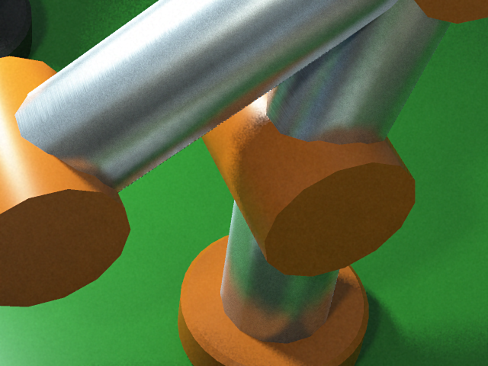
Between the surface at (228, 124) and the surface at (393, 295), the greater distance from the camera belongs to the surface at (393, 295).
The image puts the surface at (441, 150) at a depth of 112.1 cm.
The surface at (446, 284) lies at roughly 103.4 cm from the camera.
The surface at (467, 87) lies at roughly 117.0 cm from the camera.
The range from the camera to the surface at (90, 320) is 98.2 cm.
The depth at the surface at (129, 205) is 105.2 cm.
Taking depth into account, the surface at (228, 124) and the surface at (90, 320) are 20.8 cm apart.
